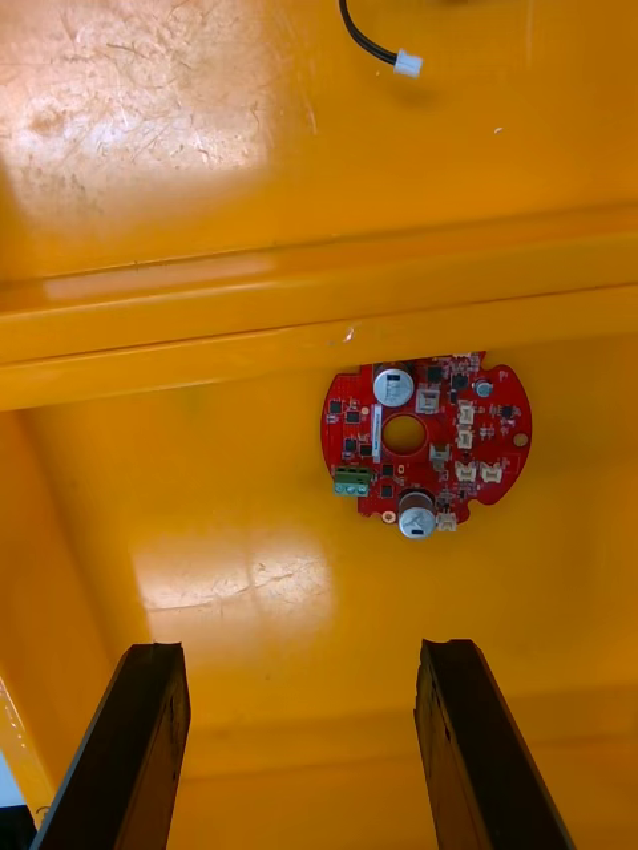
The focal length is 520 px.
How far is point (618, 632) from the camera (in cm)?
28.5
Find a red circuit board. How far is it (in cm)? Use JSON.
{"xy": [501, 432], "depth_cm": 22.6}
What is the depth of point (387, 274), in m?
0.153
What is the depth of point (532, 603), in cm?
27.7
